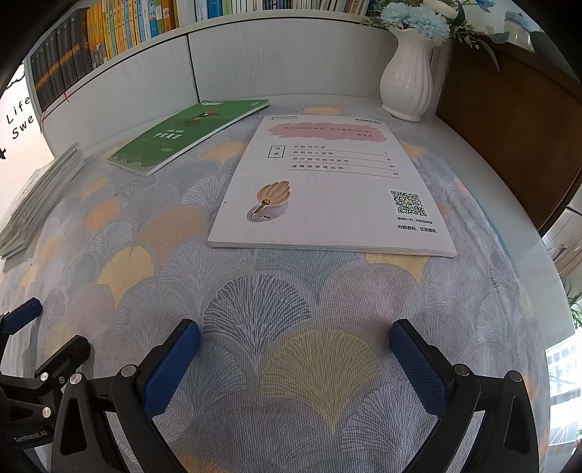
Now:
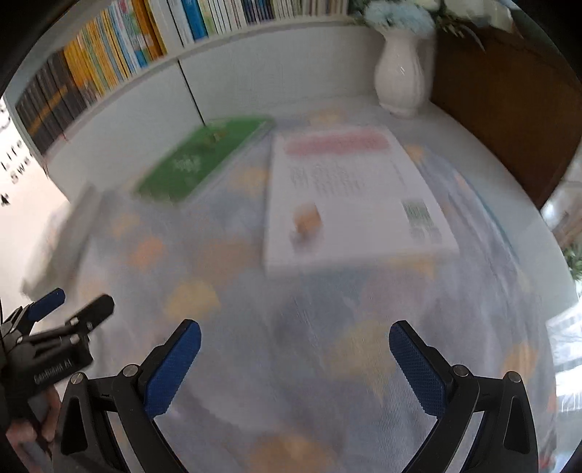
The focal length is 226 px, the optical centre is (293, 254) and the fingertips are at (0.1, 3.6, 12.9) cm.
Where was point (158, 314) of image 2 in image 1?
[93, 280]
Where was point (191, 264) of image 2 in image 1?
[139, 229]
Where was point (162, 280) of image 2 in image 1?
[107, 244]
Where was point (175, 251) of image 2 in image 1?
[128, 215]
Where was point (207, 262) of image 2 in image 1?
[154, 228]
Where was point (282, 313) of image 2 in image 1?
[218, 298]
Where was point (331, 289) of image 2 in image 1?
[286, 276]
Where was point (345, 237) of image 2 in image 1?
[315, 219]
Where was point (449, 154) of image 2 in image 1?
[449, 161]
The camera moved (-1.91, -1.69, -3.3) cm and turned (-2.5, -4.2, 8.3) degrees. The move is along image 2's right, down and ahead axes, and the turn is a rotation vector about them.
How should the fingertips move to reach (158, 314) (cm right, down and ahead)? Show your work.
In image 1: (93, 280)
Lens distortion: too large to triangulate
Depth ~ 15.4 cm
Right of the camera ~ -10.9 cm
Down from the camera ~ 4.9 cm
Offset = (right, down, depth) - fingertips = (-10.9, 4.9, 15.4) - (0.1, 3.6, 12.9) = (-11.0, 1.3, 2.5) cm
Between the fingers? no
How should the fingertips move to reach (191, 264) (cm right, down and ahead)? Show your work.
In image 1: (139, 229)
Lens distortion: too large to triangulate
Depth ~ 17.8 cm
Right of the camera ~ -8.7 cm
Down from the camera ~ 0.8 cm
Offset = (right, down, depth) - fingertips = (-8.7, 0.8, 17.8) - (0.1, 3.6, 12.9) = (-8.8, -2.8, 4.9) cm
Between the fingers? no
